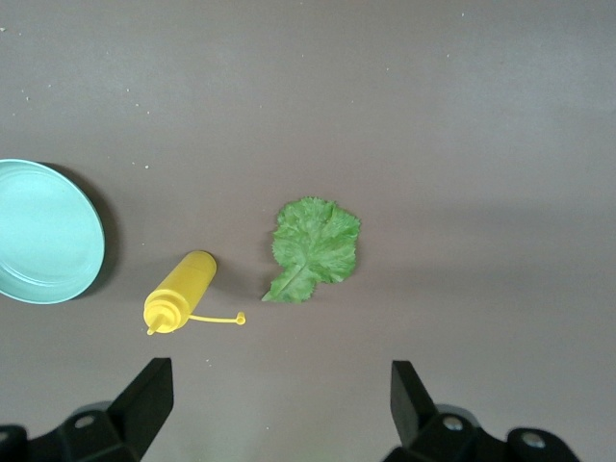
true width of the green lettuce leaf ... 4.5 inches
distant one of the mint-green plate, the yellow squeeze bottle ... the mint-green plate
